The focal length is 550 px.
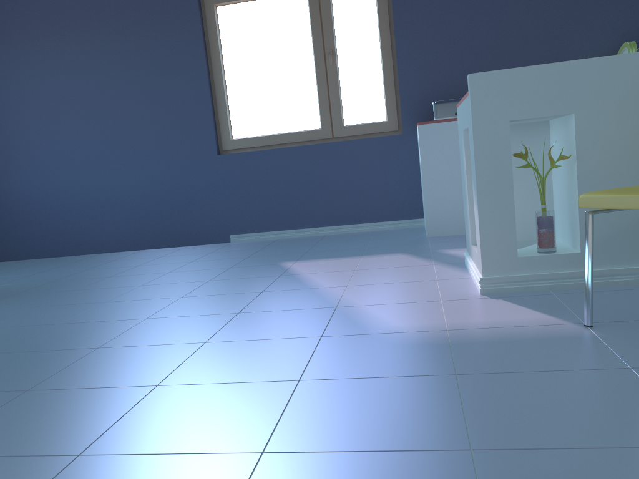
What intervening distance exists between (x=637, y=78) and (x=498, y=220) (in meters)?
0.65

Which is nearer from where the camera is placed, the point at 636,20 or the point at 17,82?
the point at 636,20

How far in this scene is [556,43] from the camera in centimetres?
391

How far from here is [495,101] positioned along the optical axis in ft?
6.43

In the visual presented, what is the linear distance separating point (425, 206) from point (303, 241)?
988 mm

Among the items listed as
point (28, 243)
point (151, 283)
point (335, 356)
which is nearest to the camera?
point (335, 356)

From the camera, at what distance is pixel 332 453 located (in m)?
1.03

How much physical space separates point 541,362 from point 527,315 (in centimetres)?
41

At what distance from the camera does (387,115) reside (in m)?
4.21

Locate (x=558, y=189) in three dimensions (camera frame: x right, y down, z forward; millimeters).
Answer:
(959, -199, 2224)

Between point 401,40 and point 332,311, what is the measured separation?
273 cm

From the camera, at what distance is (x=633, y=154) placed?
191 cm

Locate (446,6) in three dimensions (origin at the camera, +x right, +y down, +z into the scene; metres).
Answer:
(0.92, -1.68, 3.99)

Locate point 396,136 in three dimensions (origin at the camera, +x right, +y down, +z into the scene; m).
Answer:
(0.58, -0.78, 4.18)

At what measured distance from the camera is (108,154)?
15.0 ft

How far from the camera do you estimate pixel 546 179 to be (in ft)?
7.57

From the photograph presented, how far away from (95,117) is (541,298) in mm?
3900

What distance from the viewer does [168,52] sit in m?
4.37

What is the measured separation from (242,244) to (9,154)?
223 centimetres

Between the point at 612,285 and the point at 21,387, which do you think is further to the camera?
the point at 612,285

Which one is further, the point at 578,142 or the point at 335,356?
the point at 578,142

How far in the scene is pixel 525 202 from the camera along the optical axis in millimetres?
2333

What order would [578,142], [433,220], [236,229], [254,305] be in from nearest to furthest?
[578,142] < [254,305] < [433,220] < [236,229]
